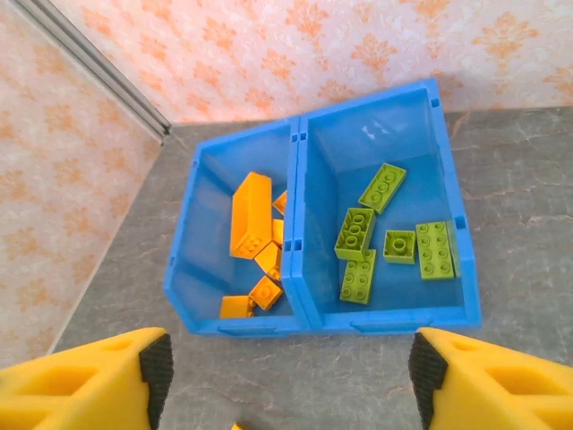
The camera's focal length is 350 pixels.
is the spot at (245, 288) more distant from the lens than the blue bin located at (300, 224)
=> Yes.
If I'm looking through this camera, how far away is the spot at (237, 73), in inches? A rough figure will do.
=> Close to 22 in.
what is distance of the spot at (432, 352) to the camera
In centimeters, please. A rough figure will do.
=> It's 8 cm away.
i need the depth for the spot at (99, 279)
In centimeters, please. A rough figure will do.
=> 60 cm, roughly.
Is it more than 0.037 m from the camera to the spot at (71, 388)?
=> Yes.
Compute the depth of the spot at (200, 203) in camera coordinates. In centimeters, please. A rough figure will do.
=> Estimated at 44 cm.
